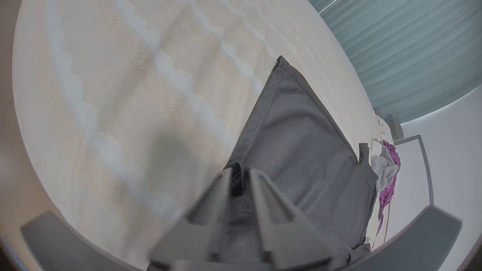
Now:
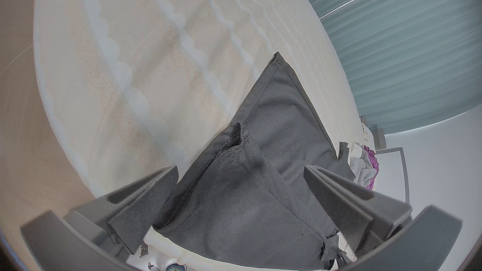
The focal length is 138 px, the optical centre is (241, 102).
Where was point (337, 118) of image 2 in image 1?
[353, 117]
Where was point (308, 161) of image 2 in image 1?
[330, 179]
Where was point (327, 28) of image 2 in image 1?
[327, 22]
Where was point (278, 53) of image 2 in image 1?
[281, 57]
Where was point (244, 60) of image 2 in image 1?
[241, 73]
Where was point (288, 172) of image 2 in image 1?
[307, 198]
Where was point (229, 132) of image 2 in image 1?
[227, 175]
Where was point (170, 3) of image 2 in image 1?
[143, 18]
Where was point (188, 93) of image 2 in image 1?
[170, 129]
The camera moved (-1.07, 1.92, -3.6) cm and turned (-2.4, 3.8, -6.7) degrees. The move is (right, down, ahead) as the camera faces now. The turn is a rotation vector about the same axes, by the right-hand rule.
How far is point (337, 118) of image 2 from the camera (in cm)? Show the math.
Match in image 1: (353, 117)
Lens distortion: too large to triangulate
Depth by eye ~ 47.8 cm
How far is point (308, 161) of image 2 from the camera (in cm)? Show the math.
Match in image 1: (330, 179)
Lens distortion: too large to triangulate
Depth by eye ~ 22.8 cm
